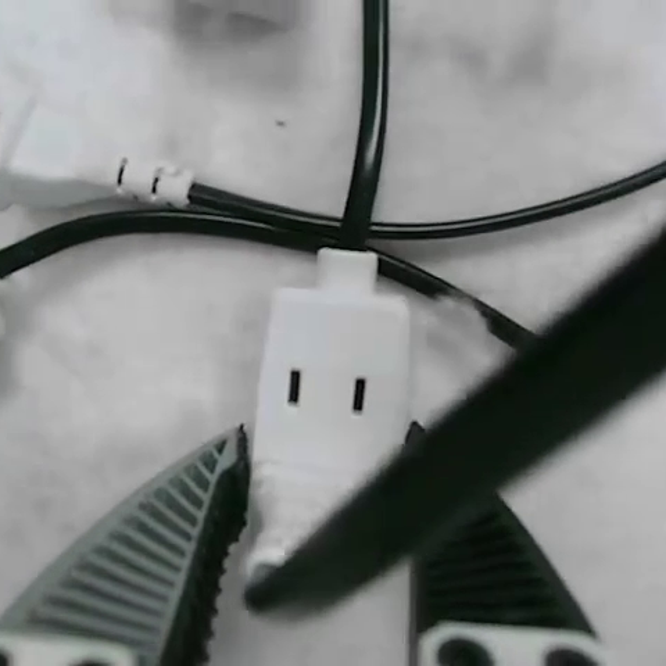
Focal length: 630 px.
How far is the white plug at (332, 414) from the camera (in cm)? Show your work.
Real span ≈ 2.6 cm
Edges: (257, 409), (409, 420)
Span in pixels = √((409 − 257)² + (420 − 409)²) = 152 px
Depth = focal length × real span / span in pixels = 630 × 2.6 / 152 = 10.8 cm
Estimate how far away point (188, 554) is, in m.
0.093
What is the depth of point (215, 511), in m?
0.103
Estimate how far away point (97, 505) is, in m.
0.144
